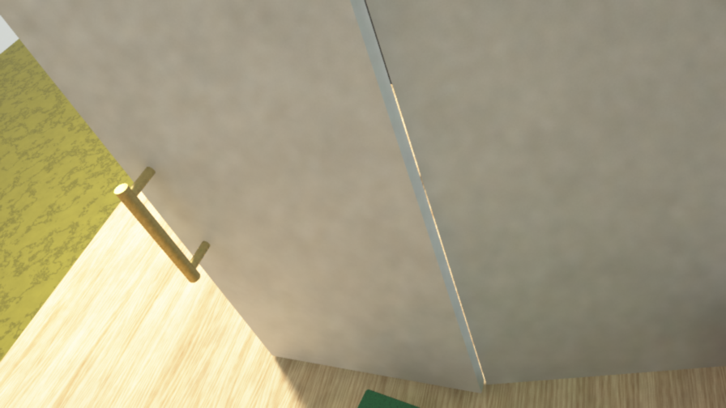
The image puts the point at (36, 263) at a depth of 229 cm.
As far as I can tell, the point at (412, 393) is 56 cm from the camera.
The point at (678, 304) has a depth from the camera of 43 cm.
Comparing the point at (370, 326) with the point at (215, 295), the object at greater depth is the point at (215, 295).
